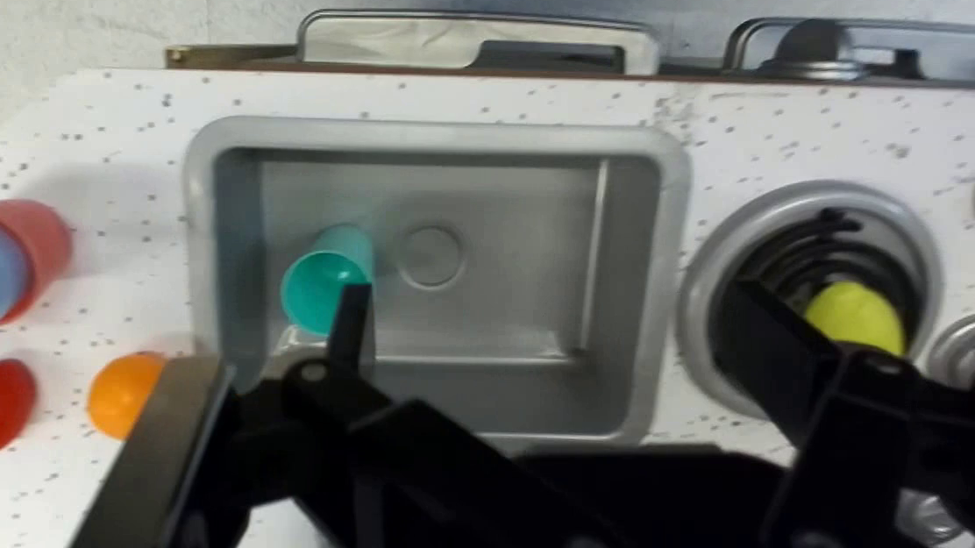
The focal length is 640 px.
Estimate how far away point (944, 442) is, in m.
0.112
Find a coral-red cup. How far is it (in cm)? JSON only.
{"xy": [42, 245], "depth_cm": 30.7}
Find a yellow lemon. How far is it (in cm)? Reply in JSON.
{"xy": [854, 318], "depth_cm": 29.7}
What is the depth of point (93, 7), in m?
0.814
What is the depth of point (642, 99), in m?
0.311
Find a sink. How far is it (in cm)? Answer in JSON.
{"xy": [443, 135], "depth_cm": 32.0}
